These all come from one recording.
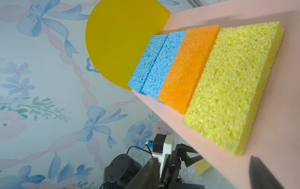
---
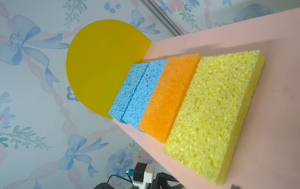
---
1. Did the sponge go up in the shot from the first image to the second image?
no
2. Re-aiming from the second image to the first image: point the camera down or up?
down
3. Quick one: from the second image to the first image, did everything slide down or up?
up
